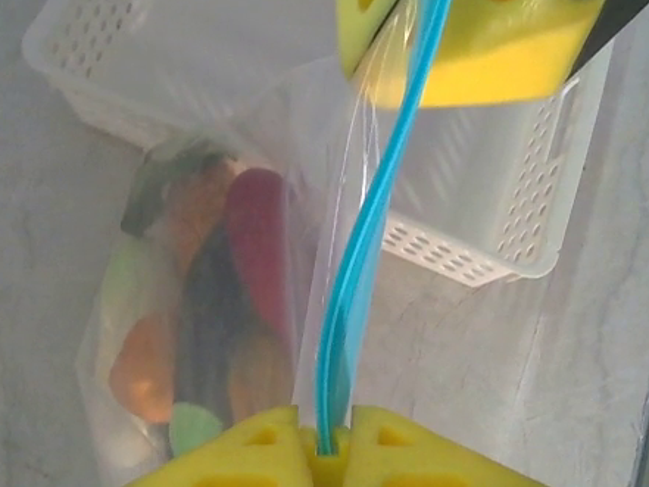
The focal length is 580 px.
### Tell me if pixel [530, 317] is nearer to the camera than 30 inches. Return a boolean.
true

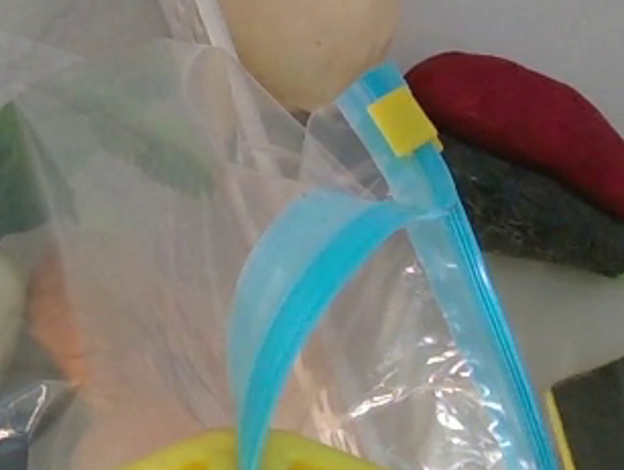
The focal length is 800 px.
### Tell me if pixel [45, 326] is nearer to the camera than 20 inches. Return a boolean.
true

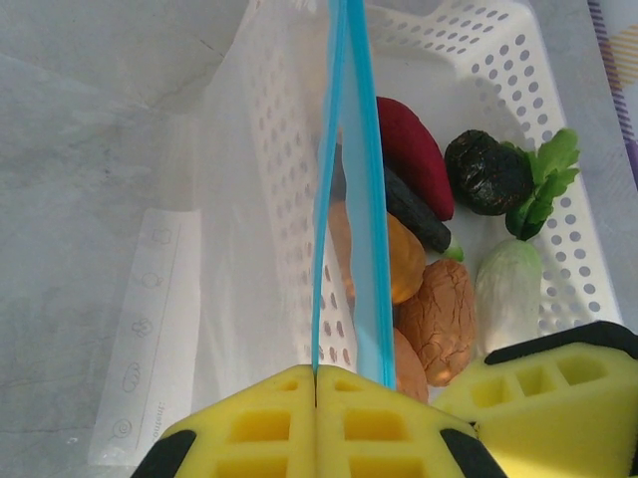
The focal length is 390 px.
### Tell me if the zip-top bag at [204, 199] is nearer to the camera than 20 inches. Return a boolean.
true

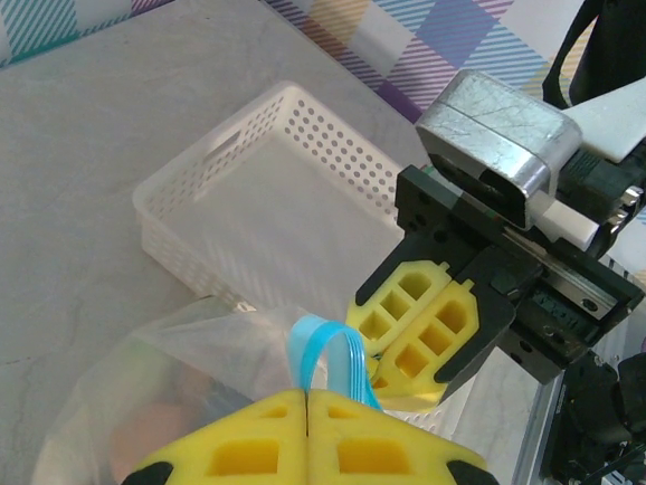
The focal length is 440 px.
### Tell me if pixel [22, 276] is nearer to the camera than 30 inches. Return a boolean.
true

